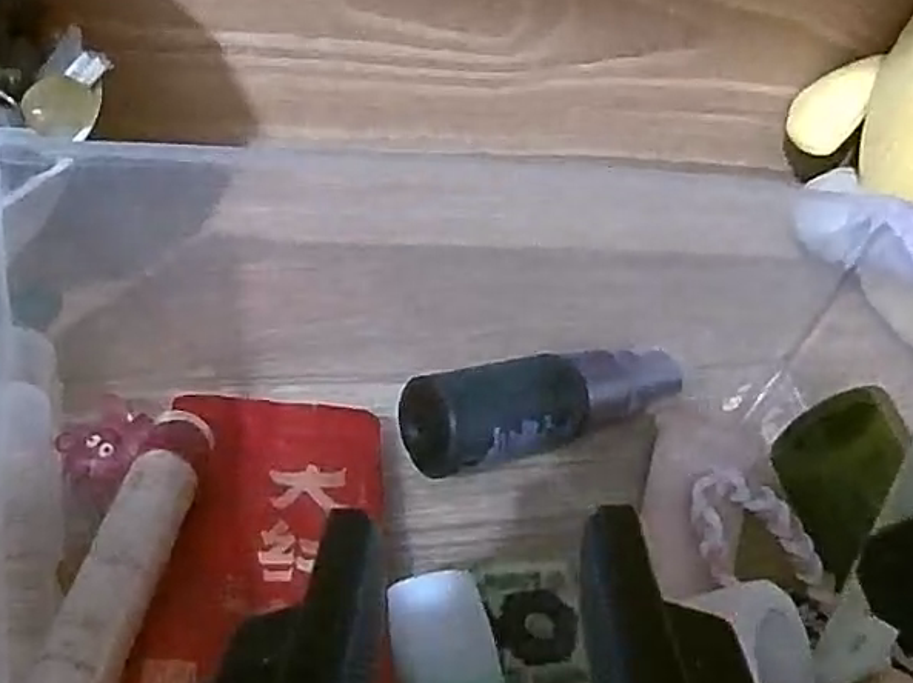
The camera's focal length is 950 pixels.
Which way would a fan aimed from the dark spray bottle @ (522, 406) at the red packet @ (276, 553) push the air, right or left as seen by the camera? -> left
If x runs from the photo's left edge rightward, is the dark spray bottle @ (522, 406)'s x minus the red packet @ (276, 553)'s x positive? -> yes
